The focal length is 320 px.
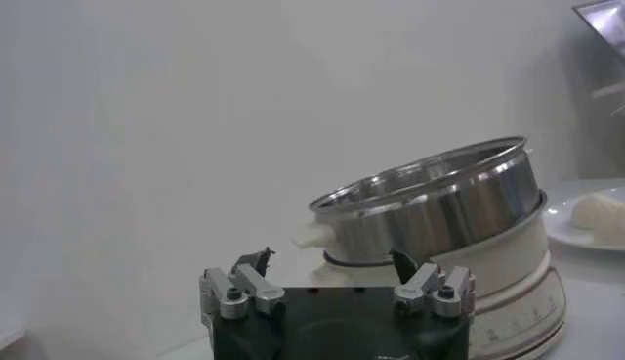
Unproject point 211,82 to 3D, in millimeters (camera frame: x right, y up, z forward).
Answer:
(-211, 202, 656)

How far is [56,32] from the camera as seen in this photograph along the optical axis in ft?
1.847

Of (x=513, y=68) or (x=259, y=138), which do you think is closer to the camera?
(x=259, y=138)

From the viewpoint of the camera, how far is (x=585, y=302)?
43.0 cm

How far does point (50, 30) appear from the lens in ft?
1.838

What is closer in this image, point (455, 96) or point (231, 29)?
point (231, 29)

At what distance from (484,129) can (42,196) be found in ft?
3.350

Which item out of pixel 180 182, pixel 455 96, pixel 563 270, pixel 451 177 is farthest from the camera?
pixel 455 96

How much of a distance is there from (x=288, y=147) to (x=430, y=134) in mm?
369

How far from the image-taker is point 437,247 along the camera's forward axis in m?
0.303

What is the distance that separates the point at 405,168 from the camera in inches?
21.50

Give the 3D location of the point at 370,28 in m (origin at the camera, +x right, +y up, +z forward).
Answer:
(0.134, 0.362, 0.761)

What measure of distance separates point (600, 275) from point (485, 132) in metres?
0.484

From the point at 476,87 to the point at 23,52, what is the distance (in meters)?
0.990

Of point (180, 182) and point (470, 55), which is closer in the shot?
point (180, 182)

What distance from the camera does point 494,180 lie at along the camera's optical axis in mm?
304

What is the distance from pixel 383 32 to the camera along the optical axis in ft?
2.532

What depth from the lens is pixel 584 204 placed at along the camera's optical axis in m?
0.550

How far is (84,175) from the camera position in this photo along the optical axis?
23.73 inches

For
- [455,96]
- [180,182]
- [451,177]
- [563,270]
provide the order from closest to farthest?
[451,177]
[563,270]
[180,182]
[455,96]

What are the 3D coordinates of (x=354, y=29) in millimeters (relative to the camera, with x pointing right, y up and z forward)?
(93, 353, 747)

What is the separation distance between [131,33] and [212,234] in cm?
41.7

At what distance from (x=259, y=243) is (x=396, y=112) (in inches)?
17.71
